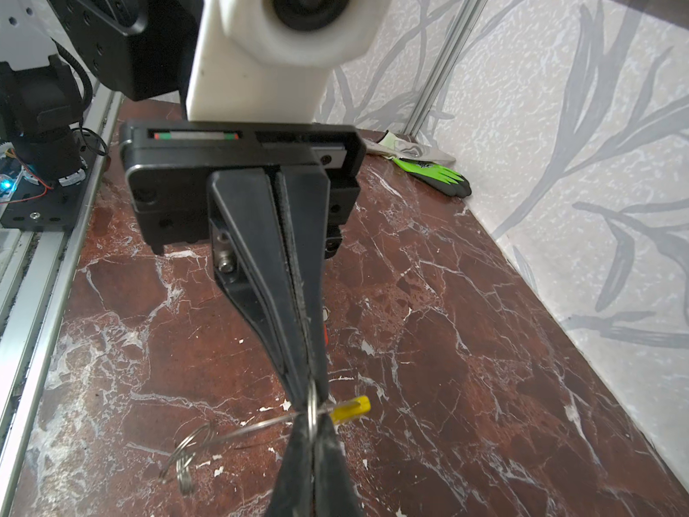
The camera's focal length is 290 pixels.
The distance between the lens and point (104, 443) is 22.5 cm.
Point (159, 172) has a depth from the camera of 9.1 cm.
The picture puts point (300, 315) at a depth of 9.8 cm.
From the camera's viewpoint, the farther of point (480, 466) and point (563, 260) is point (563, 260).
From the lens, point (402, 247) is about 52.9 cm away.
